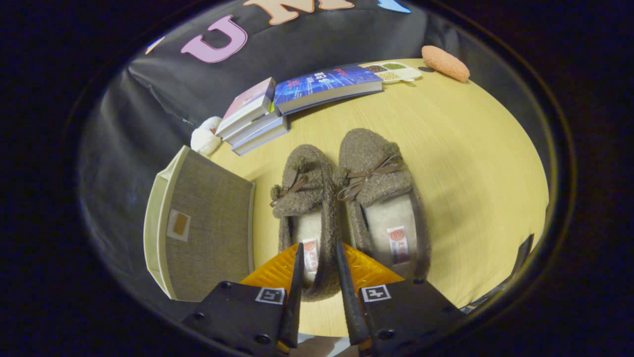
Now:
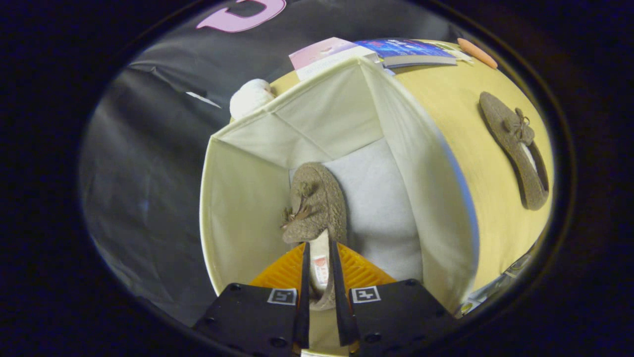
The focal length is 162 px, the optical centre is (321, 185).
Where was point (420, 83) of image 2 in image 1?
[312, 124]
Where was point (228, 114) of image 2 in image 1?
hidden
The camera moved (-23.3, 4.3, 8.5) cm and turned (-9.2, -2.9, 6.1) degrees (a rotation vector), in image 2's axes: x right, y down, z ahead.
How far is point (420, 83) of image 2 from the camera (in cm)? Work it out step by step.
Same point in image 1: (312, 124)
Lens distortion: too large to triangulate
Depth ≈ 22.7 cm
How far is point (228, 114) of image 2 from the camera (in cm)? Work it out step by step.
Same point in image 1: hidden, so can't triangulate
Depth ≈ 64.4 cm
